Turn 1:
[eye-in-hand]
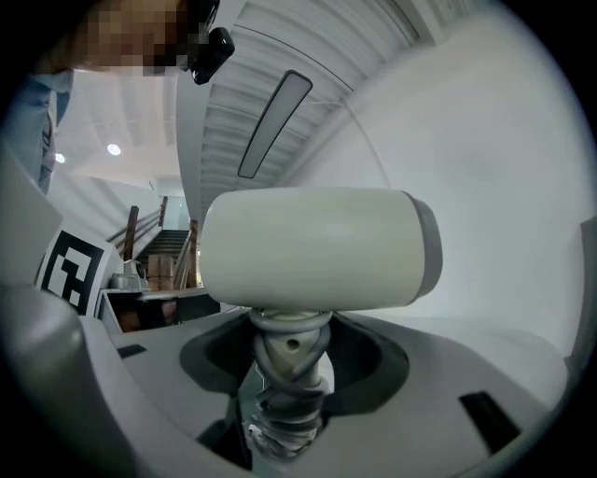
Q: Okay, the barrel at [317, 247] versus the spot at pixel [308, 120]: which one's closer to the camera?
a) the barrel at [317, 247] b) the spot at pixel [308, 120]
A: a
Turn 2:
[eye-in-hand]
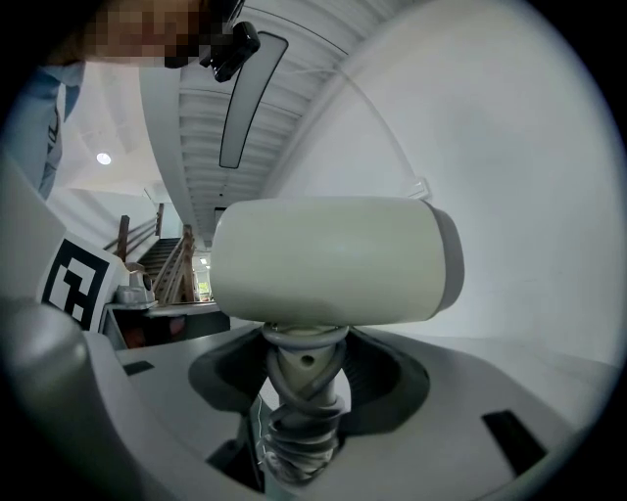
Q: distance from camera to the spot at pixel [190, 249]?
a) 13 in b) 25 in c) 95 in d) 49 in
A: c
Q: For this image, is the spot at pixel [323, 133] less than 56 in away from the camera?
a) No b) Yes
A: b
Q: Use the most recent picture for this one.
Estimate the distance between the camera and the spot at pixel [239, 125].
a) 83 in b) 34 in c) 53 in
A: b
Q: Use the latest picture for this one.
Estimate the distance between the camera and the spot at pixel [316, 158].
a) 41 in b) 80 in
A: a
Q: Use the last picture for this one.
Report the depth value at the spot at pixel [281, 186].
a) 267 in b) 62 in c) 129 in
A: b
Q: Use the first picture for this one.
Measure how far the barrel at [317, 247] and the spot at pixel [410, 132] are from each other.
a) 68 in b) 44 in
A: b
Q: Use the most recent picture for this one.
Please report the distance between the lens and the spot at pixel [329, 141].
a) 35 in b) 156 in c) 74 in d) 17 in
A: a
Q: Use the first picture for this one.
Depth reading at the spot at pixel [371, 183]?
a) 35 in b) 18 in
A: a
